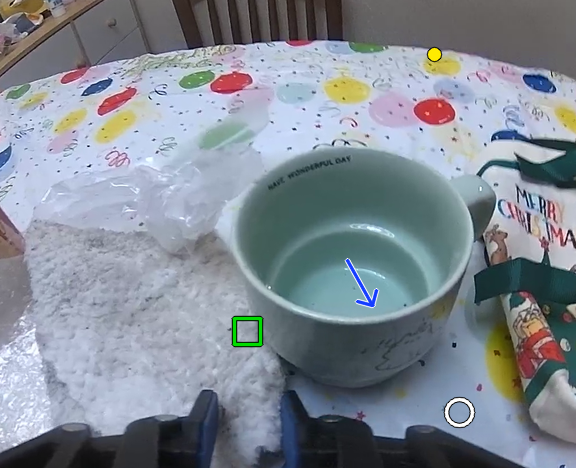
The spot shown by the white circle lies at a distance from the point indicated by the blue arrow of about 6.5 centimeters.
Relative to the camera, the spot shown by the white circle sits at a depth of 16.4 centimeters.
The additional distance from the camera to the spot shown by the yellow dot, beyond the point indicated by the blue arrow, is 21.4 centimeters.
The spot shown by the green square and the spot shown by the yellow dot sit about 37.8 centimeters from each other.
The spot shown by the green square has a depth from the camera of 17.8 centimeters.
